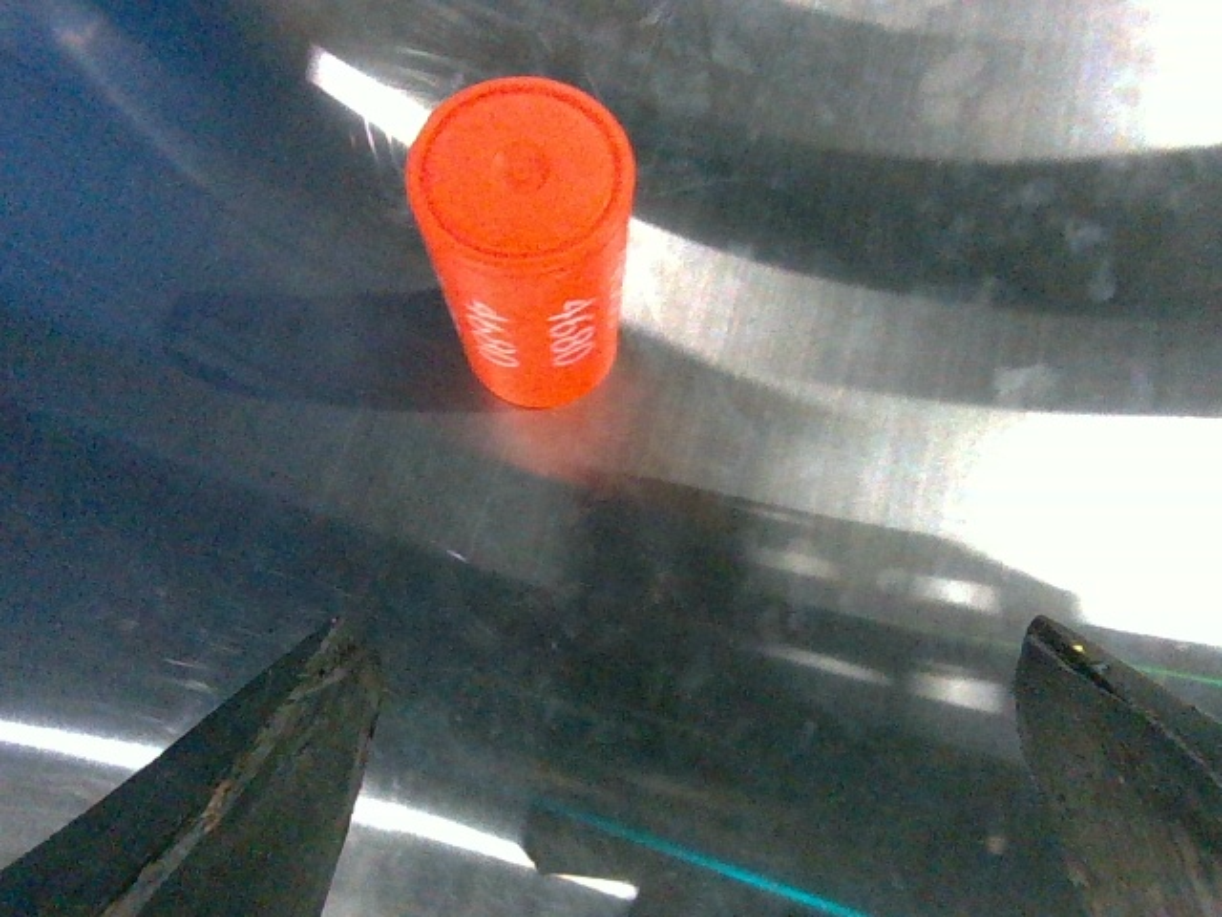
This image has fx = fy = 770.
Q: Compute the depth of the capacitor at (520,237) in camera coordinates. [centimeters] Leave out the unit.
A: 16.1
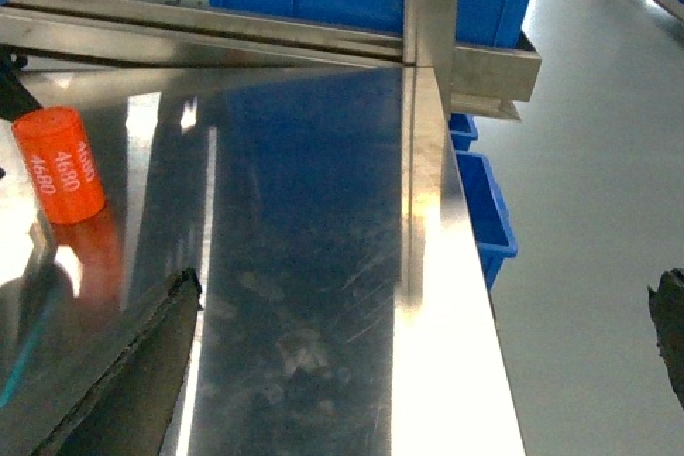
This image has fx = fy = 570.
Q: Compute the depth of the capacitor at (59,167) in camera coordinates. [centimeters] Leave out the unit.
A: 42.0
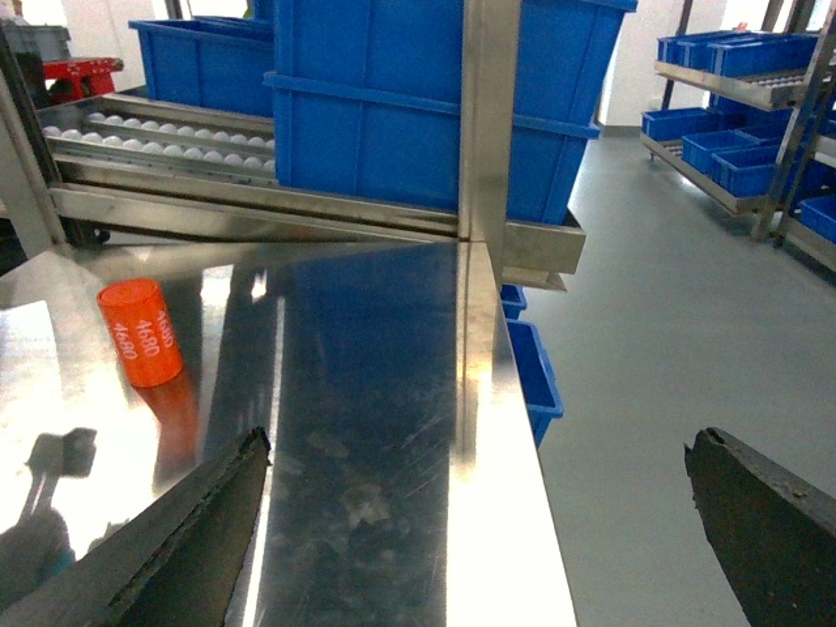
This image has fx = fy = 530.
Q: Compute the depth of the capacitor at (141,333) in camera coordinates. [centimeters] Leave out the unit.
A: 42.1
